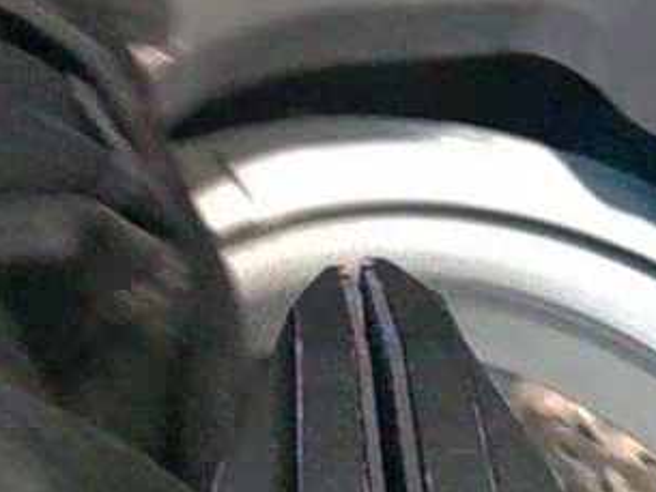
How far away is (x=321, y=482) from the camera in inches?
2.94

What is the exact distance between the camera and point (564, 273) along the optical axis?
1.271ft

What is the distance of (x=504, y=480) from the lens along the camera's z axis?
7.7 centimetres

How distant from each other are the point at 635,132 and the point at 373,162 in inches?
4.44

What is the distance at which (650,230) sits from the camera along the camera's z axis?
376 millimetres

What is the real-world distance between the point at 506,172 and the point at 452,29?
0.07 m

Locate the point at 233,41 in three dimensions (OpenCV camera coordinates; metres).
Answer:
(-0.032, -0.069, 0.286)

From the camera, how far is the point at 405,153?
0.36 m

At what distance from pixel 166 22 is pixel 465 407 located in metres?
0.21

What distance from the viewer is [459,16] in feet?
1.07

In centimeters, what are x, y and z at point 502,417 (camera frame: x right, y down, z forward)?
(1.6, 1.6, 8.4)

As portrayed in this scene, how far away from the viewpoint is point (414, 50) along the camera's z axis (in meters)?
0.33

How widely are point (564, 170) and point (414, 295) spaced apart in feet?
0.96

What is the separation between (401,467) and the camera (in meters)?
0.08

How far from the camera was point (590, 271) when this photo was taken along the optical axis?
0.39 meters

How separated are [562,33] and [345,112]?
91 mm

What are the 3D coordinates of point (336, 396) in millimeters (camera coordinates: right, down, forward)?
(1, 14, 84)
